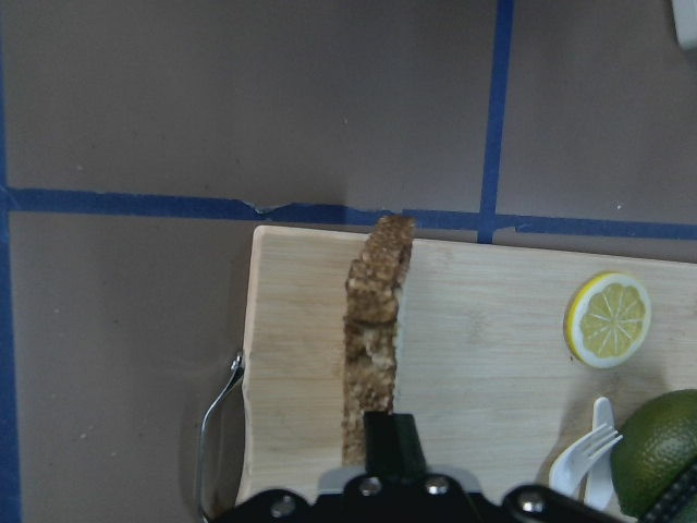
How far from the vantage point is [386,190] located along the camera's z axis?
0.863ft

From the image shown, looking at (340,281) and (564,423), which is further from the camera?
(564,423)

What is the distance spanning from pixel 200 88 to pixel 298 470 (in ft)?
0.626

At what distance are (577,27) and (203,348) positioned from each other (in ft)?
0.862

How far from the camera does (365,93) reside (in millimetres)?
251

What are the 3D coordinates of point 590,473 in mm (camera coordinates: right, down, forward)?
(146, 129, 307)

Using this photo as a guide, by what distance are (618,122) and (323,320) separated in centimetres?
20.7

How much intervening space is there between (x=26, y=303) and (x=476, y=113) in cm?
23.7

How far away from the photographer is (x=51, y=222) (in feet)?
0.728

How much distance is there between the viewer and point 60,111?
8.49 inches

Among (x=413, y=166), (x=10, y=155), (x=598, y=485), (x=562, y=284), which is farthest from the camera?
(x=598, y=485)

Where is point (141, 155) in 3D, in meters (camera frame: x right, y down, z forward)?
(-0.094, -0.048, 0.227)

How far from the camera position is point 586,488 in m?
0.309

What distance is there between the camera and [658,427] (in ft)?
0.934

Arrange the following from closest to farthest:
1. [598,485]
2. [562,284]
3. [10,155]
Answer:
[10,155]
[562,284]
[598,485]

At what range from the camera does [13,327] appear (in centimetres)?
22.5

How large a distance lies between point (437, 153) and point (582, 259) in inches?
4.16

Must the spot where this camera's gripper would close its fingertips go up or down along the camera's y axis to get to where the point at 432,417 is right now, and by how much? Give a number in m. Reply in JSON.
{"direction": "down", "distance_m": 0.028}

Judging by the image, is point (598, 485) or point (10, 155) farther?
point (598, 485)

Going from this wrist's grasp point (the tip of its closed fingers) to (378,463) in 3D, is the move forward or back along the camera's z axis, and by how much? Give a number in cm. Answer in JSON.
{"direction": "back", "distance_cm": 3.4}

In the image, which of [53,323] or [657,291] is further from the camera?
[657,291]

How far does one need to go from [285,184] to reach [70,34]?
110 mm

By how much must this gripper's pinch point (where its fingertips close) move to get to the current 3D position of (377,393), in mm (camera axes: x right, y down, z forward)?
(-2, -11, 17)

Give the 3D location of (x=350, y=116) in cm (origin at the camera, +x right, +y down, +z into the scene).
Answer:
(0.0, -7.2, 25.1)

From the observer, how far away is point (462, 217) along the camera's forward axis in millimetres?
278

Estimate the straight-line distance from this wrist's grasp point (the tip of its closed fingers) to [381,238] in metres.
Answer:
0.080

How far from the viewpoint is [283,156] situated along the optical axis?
245mm
